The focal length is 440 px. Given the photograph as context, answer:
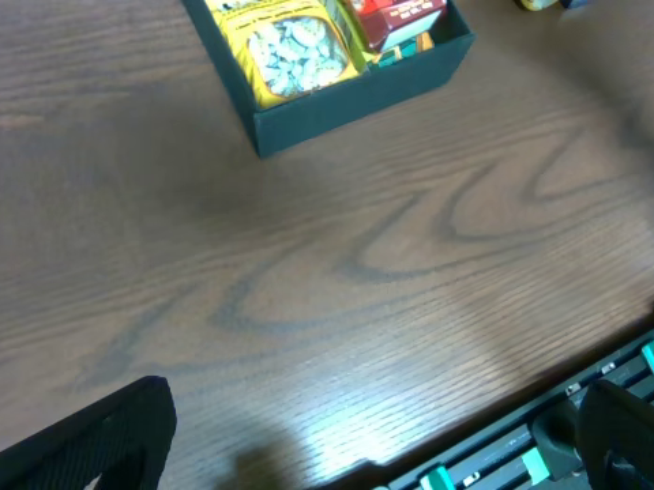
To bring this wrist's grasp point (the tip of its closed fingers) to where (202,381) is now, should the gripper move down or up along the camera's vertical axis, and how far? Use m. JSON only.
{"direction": "down", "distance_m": 0.076}

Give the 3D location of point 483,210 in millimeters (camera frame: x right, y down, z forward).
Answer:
(151, -34, 414)

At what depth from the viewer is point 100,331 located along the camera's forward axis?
14.49 inches

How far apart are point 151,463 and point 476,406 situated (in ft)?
1.129

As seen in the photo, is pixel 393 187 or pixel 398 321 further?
pixel 393 187

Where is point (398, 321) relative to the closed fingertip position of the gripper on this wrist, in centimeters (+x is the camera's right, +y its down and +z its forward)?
(5.5, 3.4, 29.2)

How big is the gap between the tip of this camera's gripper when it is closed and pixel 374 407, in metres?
0.296

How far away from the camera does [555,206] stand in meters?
0.422

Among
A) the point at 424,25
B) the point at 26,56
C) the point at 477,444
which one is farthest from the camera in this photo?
the point at 26,56

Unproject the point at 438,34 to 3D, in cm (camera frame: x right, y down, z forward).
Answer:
(10.4, -19.7, 40.3)

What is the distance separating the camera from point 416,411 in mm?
372

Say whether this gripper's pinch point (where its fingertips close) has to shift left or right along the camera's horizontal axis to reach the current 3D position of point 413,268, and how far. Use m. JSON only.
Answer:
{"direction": "right", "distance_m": 0.070}

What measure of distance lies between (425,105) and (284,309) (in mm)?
241

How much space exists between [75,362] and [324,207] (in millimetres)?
234

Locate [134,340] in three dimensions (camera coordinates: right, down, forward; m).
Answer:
(-0.152, 0.077, 0.368)

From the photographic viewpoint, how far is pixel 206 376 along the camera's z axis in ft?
1.203

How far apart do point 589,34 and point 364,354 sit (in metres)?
0.433

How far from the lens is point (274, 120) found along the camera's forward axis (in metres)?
0.350

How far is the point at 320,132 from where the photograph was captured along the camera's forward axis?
1.354ft

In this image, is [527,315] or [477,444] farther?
[527,315]

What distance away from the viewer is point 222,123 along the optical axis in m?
0.412

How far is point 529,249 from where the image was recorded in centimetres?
41.0

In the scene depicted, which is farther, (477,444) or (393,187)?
(393,187)

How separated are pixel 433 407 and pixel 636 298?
0.235 metres

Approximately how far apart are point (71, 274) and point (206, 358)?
0.418ft

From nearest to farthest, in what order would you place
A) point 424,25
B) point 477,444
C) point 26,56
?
point 477,444 → point 424,25 → point 26,56

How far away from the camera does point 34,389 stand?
1.168 ft
